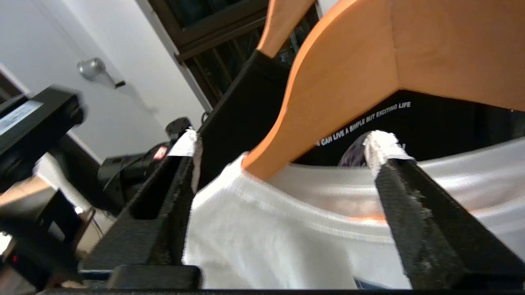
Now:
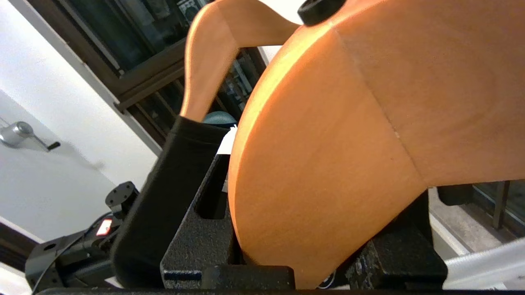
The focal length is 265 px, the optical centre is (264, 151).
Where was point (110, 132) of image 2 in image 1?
[167, 80]
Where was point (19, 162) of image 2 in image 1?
[92, 93]
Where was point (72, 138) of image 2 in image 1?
[135, 81]
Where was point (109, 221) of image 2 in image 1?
[164, 149]
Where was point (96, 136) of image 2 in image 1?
[155, 82]
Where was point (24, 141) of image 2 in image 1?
[98, 76]
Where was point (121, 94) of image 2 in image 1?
[181, 46]
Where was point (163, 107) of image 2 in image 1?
[217, 65]
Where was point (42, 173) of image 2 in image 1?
[108, 107]
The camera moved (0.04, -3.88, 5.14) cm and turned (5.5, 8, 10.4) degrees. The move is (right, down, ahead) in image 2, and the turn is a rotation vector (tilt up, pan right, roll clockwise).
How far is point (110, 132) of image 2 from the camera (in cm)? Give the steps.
Same point in image 1: (167, 80)
Lens distortion: small
Without the rotation = (167, 80) rotated by (-5.5, -8, -10.4) degrees = (115, 126)
Parallax in y = 126 − 132 = -6 px, too small to triangulate
Depth by eye ≈ 136.6 cm
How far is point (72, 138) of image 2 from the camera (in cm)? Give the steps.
Same point in image 1: (135, 81)
Lens distortion: small
Without the rotation = (135, 81) rotated by (-5.5, -8, -10.4) degrees = (79, 132)
Parallax in x = 79 − 72 = 7 px, too small to triangulate
Depth by eye ≈ 133.2 cm
